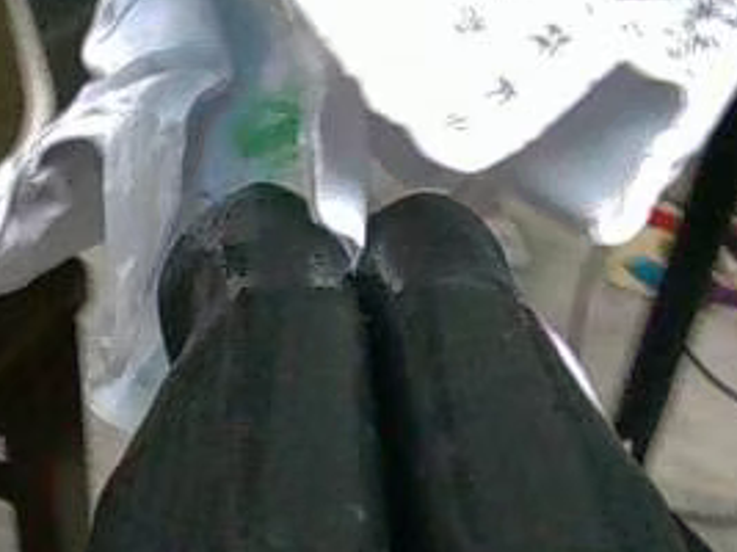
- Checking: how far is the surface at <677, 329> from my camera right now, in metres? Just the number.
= 0.797
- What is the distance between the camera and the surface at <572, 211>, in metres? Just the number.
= 0.120
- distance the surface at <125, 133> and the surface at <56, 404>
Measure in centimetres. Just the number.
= 55.5
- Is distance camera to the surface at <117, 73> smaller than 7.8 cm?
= no
